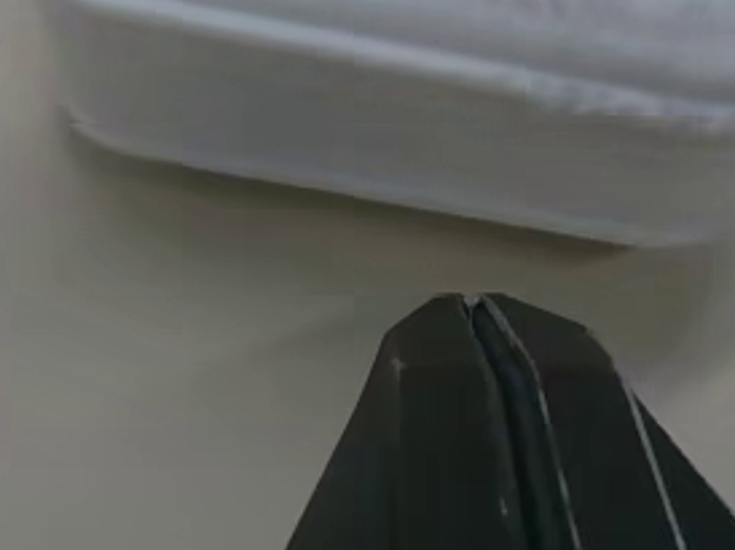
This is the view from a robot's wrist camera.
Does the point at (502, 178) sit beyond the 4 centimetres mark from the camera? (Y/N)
Y

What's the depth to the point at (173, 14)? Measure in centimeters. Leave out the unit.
9.9

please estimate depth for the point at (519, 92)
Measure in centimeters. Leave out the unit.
10.0

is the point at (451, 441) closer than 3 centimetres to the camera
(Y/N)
N

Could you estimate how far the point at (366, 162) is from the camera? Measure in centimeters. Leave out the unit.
11.1

